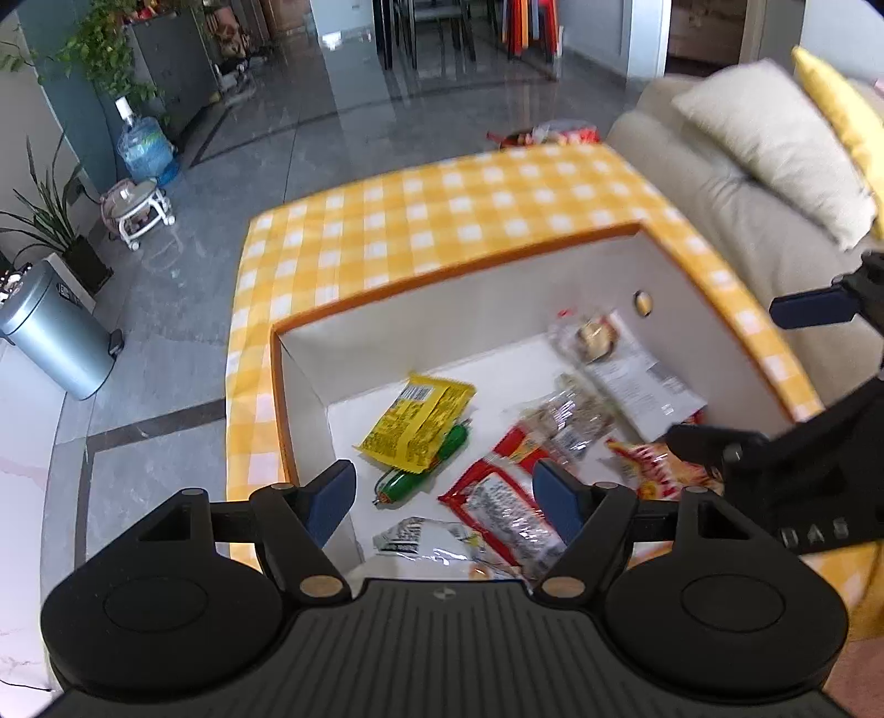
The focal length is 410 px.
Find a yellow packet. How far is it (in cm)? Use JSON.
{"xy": [417, 423], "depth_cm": 29.7}
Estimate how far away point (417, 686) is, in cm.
4.0
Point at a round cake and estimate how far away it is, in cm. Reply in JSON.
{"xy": [592, 334], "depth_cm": 31.7}
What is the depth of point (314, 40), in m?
3.364
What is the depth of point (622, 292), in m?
0.344
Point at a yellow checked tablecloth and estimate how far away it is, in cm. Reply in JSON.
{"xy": [442, 205], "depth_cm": 49.5}
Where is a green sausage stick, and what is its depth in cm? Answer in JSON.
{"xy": [413, 480], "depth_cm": 29.0}
